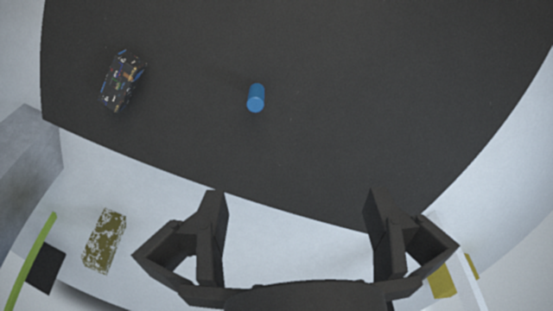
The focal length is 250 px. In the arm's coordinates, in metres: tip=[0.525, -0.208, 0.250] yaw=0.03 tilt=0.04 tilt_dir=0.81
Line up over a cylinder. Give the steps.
Cylinder: at (256, 98)
Where the gripper would land: (280, 68)
Error right in the picture ≈ -0.032 m
Error up in the picture ≈ -0.021 m
Picture right, in the arm's axes = (cos(yaw), sin(yaw)) = (cos(0.03), sin(0.03)) = (1.000, 0.030)
Picture up, in the arm's axes = (-sin(yaw), cos(yaw)) = (-0.030, 1.000)
Move = error right · picture right + error up · picture up = -0.032 · (1.000, 0.030) + (-0.021) · (-0.030, 1.000) = (-0.031, -0.022) m
Target = tip + move = (0.525, -0.208) + (-0.031, -0.022) = (0.494, -0.230) m
Length of the move = √((-0.031)² + (-0.022)²) = 0.038 m
Lined up before the move (within 0.02 m)? 0.038 ≥ 0.02, so no
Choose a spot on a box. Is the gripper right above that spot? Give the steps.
Box: at (121, 80)
Where the gripper would land: (280, 68)
Error right in the picture ≈ -0.223 m
Error up in the picture ≈ 0.014 m, after correcting for the viewing angle (in raw pixels, the point is below the landing spot)
Picture right, in the arm's axes = (cos(yaw), sin(yaw)) = (cos(0.03), sin(0.03)) = (1.000, 0.030)
Picture up, in the arm's axes = (-sin(yaw), cos(yaw)) = (-0.030, 1.000)
Move = error right · picture right + error up · picture up = -0.223 · (1.000, 0.030) + 0.014 · (-0.030, 1.000) = (-0.223, 0.007) m
Target = tip + move = (0.525, -0.208) + (-0.223, 0.007) = (0.302, -0.201) m
Length of the move = √((-0.223)² + 0.007²) = 0.223 m
Lined up (within 0.02 m)? 0.223 ≥ 0.02, so no
